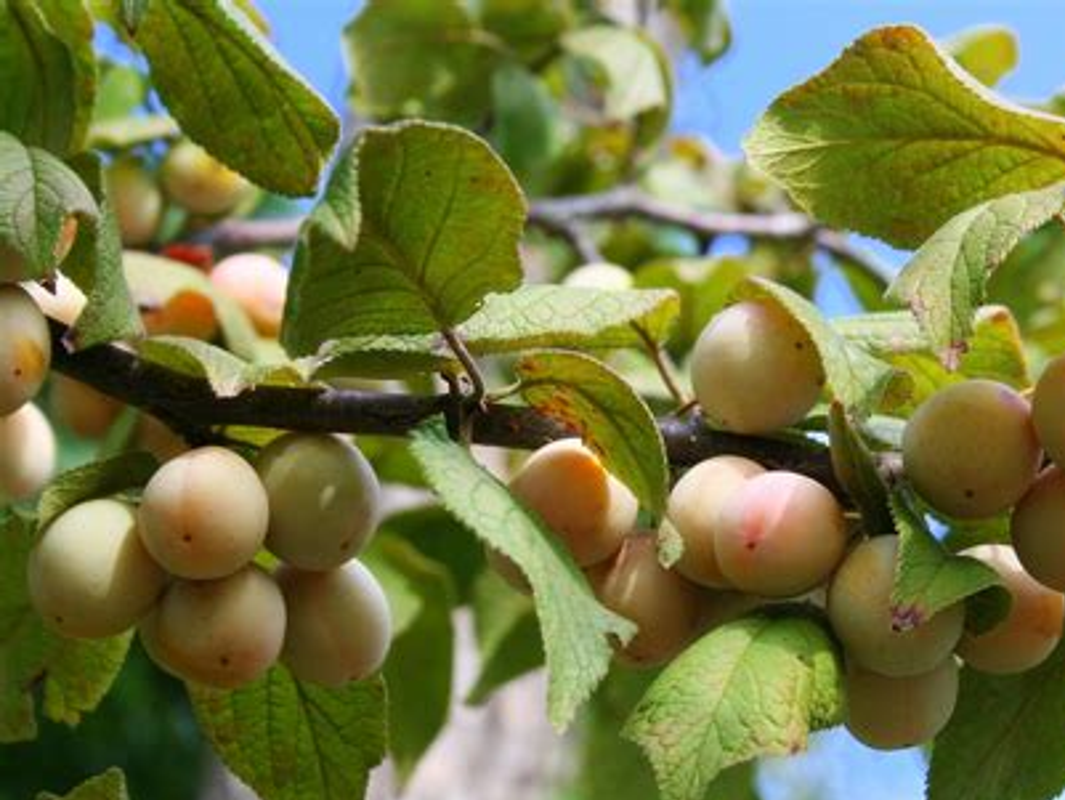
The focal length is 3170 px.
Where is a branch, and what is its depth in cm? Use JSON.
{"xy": [386, 413], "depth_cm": 56.0}
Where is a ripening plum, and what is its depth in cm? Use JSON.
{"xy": [973, 450], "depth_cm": 54.7}
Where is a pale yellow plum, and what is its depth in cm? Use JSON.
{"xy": [880, 620], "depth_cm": 54.0}
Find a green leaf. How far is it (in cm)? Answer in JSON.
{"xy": [904, 139], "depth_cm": 58.3}
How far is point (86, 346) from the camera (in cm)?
57.2
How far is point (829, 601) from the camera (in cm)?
55.5
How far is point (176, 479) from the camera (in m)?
0.546
